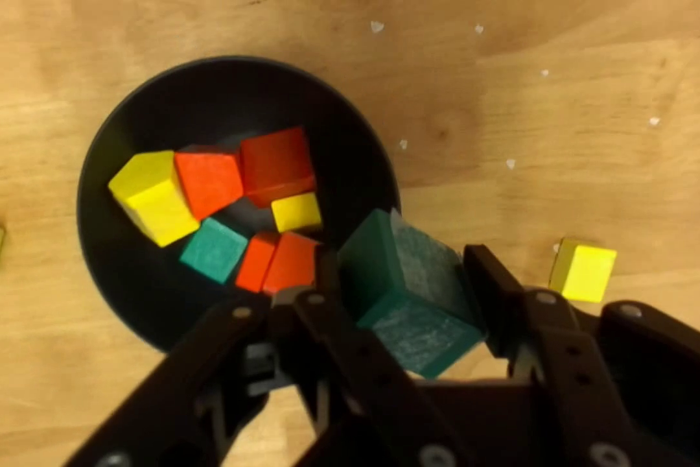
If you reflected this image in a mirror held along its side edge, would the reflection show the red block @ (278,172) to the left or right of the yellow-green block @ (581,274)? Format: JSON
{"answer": "right"}
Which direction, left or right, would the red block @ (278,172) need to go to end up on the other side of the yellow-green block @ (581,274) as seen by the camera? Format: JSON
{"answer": "right"}
